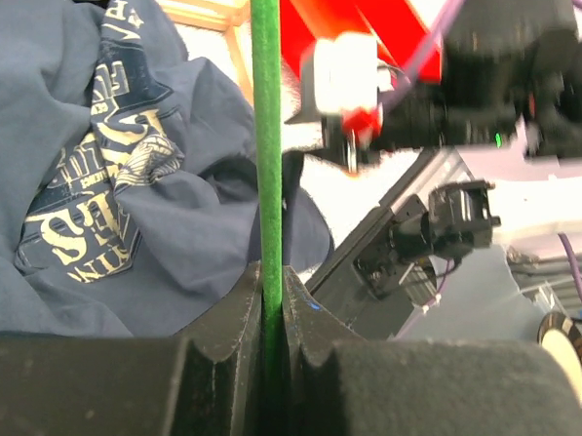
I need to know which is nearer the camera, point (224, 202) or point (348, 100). point (348, 100)
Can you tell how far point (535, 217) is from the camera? 16.9 in
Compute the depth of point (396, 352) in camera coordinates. 1.4 in
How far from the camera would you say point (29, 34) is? 9.9 in
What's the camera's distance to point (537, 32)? 8.9 in
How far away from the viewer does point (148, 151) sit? 12.0 in
